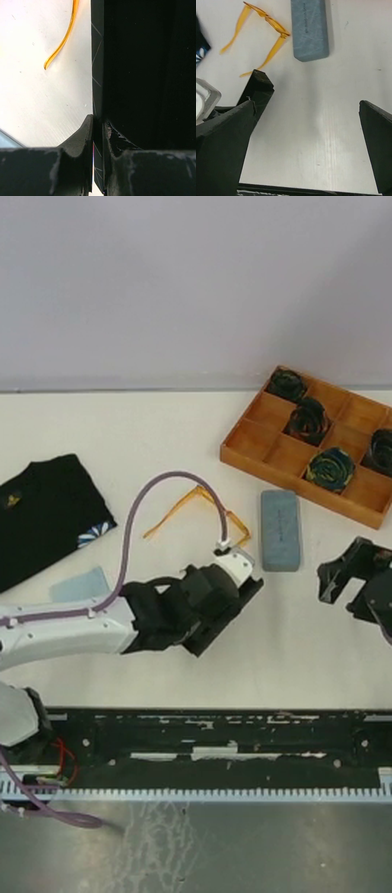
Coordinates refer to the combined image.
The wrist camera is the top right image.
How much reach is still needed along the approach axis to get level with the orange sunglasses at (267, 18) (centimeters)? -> 28.5
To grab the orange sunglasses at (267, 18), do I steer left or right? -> left
